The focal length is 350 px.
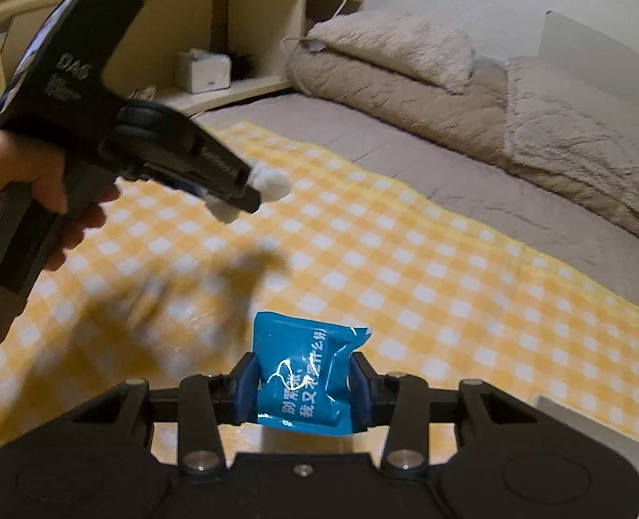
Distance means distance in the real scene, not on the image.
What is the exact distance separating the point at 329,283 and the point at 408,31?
0.669 m

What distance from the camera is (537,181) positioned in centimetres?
58.7

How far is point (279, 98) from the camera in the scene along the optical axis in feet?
2.459

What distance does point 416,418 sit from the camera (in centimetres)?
7.0

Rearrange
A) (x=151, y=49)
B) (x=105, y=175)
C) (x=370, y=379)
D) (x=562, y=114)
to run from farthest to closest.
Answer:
(x=151, y=49) > (x=562, y=114) > (x=105, y=175) > (x=370, y=379)

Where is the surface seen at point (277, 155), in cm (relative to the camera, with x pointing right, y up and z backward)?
(-6.2, 15.6, -50.1)

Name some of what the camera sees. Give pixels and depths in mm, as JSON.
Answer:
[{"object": "white bag", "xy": [268, 180], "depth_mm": 201}, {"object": "blue tissue packet", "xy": [306, 377], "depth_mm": 126}, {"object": "cloth", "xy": [392, 277], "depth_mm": 343}]

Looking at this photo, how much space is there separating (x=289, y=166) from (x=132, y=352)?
13.19 inches

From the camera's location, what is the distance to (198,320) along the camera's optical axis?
268mm

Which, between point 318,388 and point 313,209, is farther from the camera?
point 313,209

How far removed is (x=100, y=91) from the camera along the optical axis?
0.111 m

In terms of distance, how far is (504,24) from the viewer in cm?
73.8

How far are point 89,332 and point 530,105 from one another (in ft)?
2.713

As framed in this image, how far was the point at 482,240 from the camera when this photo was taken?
1.324 ft

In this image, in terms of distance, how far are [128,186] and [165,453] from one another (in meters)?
0.343

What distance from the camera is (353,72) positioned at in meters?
0.710

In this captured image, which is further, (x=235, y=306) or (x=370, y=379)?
(x=235, y=306)

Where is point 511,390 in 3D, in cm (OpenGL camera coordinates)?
(16.3, -10.8, -24.5)
